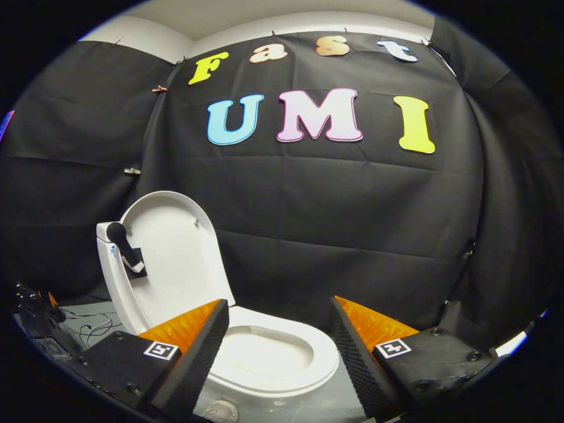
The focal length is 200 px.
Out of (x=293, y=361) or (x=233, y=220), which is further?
(x=233, y=220)

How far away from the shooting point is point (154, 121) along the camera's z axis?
106.5 centimetres

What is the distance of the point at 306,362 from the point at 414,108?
1.172 metres

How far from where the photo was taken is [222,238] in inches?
35.94

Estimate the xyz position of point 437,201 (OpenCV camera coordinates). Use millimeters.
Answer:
(622, -52, 648)

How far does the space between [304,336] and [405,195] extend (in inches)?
26.30

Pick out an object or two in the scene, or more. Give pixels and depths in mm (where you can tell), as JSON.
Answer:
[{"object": "shoe", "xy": [220, 414]}, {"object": "handle", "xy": [123, 245], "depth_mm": 348}, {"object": "seat", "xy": [313, 365], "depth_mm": 321}, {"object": "open bowl", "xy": [266, 353], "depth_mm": 458}]

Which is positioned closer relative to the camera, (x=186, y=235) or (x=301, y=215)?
(x=186, y=235)

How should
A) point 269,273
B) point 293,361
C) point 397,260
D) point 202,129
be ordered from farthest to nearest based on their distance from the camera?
point 202,129
point 269,273
point 397,260
point 293,361

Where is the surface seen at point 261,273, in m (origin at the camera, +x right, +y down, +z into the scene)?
(-0.090, 0.308, 0.851)

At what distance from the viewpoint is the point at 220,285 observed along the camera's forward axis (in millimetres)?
597

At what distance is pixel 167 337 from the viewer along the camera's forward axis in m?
0.081

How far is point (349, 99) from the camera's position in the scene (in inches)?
29.96

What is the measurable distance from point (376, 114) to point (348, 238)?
62.7 cm

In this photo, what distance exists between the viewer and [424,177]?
66.9 cm

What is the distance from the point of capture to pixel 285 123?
84.4cm

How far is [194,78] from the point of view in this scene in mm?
1056

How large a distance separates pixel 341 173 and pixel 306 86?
549 millimetres
